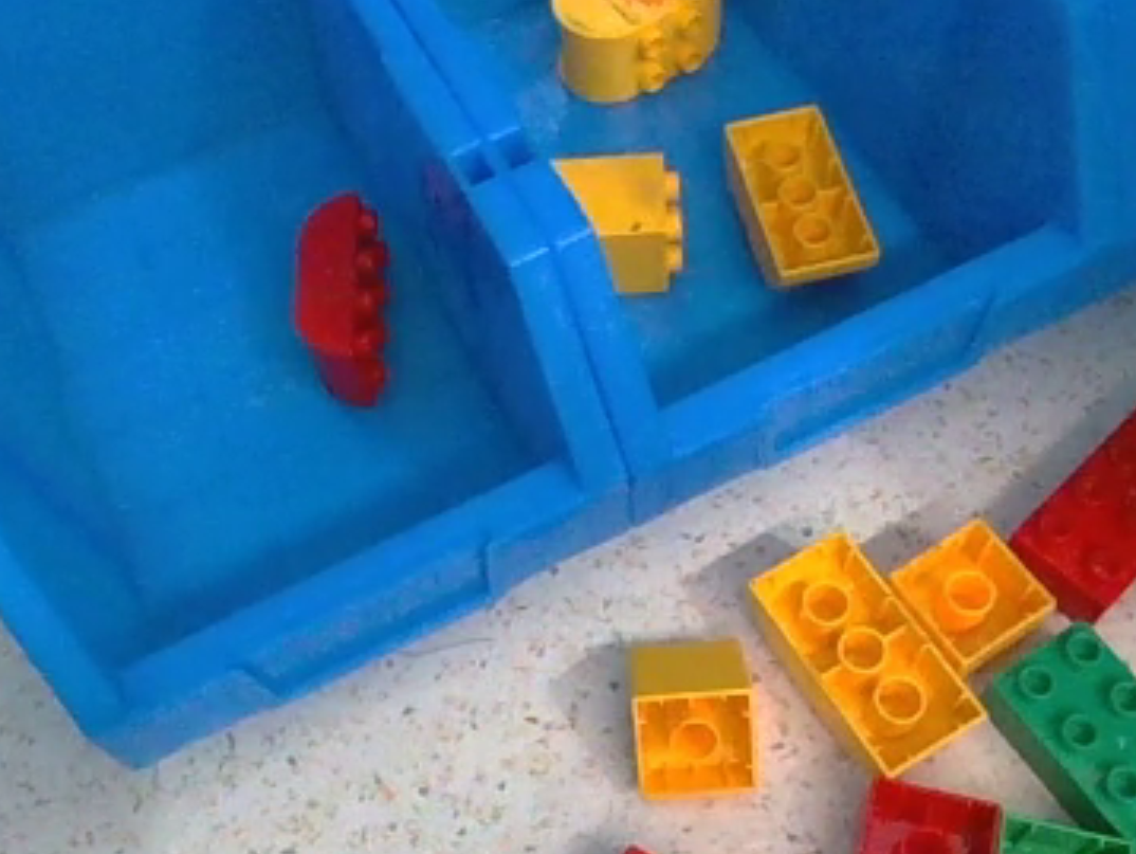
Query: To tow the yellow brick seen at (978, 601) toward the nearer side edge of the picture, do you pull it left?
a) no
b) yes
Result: a) no
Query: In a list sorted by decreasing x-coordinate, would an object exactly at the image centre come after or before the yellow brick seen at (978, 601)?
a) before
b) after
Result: b) after
